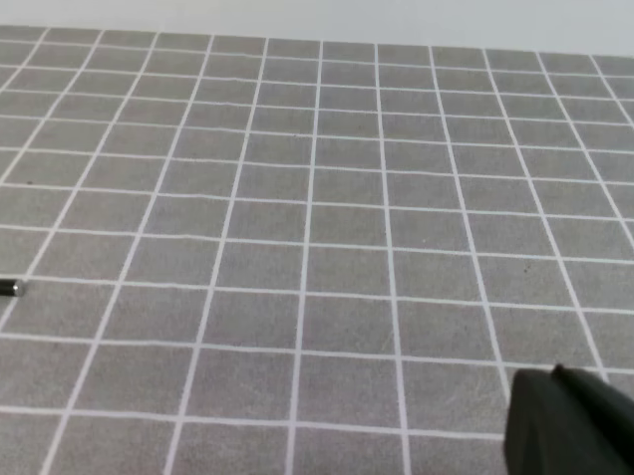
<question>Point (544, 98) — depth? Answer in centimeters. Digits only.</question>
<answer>58</answer>
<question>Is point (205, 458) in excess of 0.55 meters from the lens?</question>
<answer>No</answer>
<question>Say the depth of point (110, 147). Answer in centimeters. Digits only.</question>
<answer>48</answer>
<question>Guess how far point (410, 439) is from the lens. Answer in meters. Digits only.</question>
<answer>0.30</answer>
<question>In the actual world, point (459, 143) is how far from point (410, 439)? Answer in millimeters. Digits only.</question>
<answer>286</answer>
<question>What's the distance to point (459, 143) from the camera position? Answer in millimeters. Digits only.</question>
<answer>509</answer>
